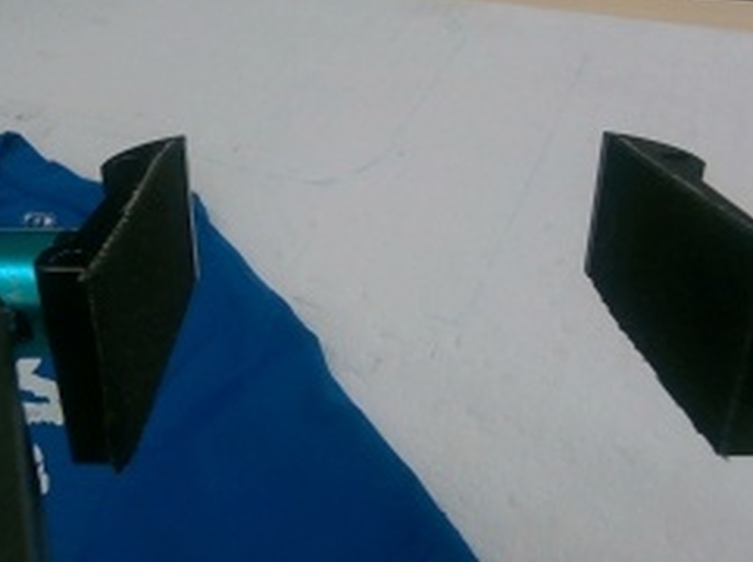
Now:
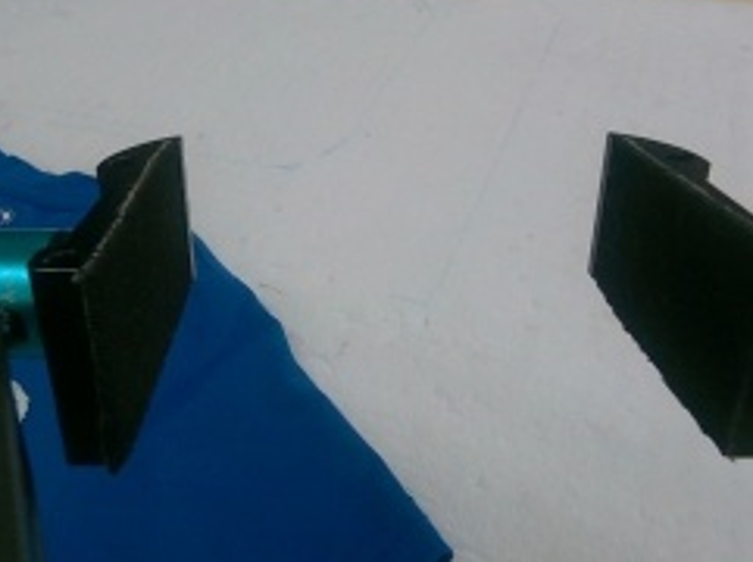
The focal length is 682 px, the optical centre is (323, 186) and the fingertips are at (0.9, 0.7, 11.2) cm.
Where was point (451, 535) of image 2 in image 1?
[482, 552]
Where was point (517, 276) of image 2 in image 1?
[547, 300]
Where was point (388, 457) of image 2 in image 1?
[421, 473]
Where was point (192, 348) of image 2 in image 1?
[229, 358]
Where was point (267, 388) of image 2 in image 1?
[302, 401]
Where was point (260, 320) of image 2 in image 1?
[296, 333]
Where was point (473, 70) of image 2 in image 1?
[504, 93]
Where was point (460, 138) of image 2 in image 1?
[492, 161]
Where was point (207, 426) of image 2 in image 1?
[244, 435]
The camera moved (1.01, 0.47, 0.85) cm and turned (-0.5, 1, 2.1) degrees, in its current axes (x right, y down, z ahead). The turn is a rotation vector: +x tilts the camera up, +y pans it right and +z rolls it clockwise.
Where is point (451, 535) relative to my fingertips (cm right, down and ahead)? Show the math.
Same point in image 1: (482, 552)
Lens distortion: small
Corrected for the turn = (482, 552) rotated by (0.5, -1, -2.1) degrees = (482, 537)
Disparity in x = 482 - 451 = 31 px
Pixels from centre = 482 - 323 = 159 px
Depth = (focal length * move right - pixels from centre * move ahead) / disparity = (682 * 1.01 - 159 * 0.85) / 31 = (688.82 - 135.15) / 31 = 553.67 / 31 = 17.9 cm
Right of the camera = (x - centre x) * depth / focal length = (451 - 323) * 17.9 / 682 = 3.4 cm
Down from the camera = (y - centre y) * depth / focal length = (535 - 186) * 17.9 / 682 = 9.2 cm
Offset = (right, down, depth) - fingertips = (3.4, 9.2, 17.9) - (0.9, 0.7, 11.2) = (2.5, 8.5, 6.7) cm
Between the fingers? no
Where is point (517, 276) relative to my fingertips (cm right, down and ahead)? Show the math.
Same point in image 1: (547, 300)
Lens distortion: small
Corrected for the turn = (547, 300) rotated by (0.5, -1, -2.1) degrees = (537, 285)
Disparity in x = 537 - 517 = 20 px
Pixels from centre = 537 - 323 = 214 px
Depth = (focal length * move right - pixels from centre * move ahead) / disparity = (682 * 1.01 - 214 * 0.85) / 20 = (688.82 - 181.9) / 20 = 506.92 / 20 = 25.3 cm
Right of the camera = (x - centre x) * depth / focal length = (517 - 323) * 25.3 / 682 = 7.2 cm
Down from the camera = (y - centre y) * depth / focal length = (276 - 186) * 25.3 / 682 = 3.3 cm
Offset = (right, down, depth) - fingertips = (7.2, 3.3, 25.3) - (0.9, 0.7, 11.2) = (6.3, 2.6, 14.1) cm
Between the fingers? no
